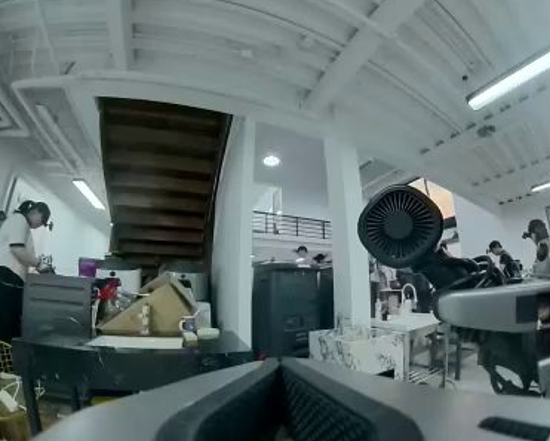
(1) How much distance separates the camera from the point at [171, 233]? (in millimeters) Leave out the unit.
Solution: 2965
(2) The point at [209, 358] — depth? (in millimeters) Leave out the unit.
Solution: 756
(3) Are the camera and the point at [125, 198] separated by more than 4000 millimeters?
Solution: no
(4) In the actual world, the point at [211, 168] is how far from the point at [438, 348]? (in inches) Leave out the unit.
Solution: 132.1
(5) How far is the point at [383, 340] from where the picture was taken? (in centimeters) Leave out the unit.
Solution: 111.2
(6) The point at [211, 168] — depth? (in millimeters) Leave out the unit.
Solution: 2473
